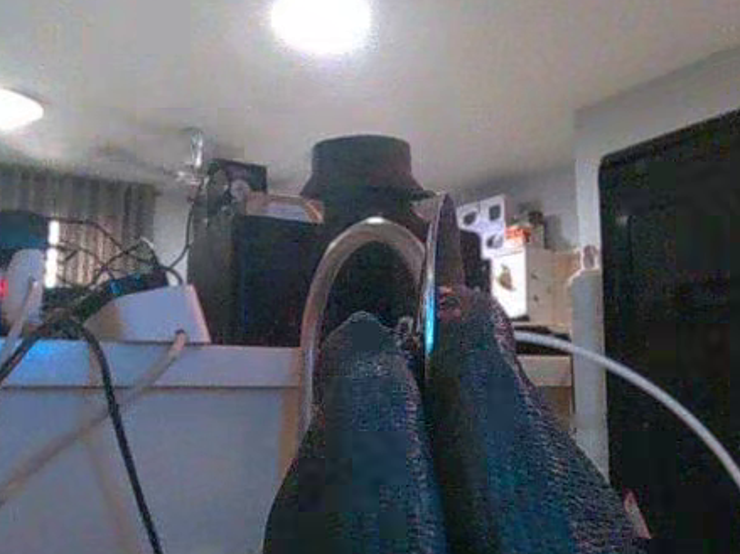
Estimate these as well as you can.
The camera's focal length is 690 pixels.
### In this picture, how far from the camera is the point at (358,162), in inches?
32.8 inches.

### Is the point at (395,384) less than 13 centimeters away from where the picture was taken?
Yep.

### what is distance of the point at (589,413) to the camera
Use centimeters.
71.6 centimeters.

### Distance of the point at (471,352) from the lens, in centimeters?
7.6 centimeters.

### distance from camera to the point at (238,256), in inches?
28.2 inches.

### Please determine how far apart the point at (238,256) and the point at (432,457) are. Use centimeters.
66.3 centimeters.

